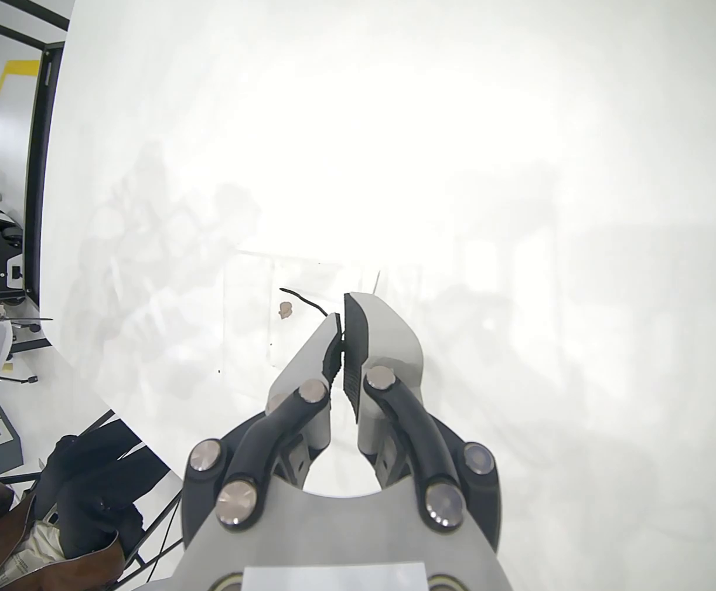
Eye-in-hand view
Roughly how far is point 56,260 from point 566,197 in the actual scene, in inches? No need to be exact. Approximately 21 inches.
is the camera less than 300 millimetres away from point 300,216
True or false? True
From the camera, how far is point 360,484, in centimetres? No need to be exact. 20 centimetres, roughly.
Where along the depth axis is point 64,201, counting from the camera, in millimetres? 313 millimetres from the camera.
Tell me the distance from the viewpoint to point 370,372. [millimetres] The camera is 83 millimetres from point 370,372.
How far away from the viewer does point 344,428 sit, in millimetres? Approximately 205 millimetres.
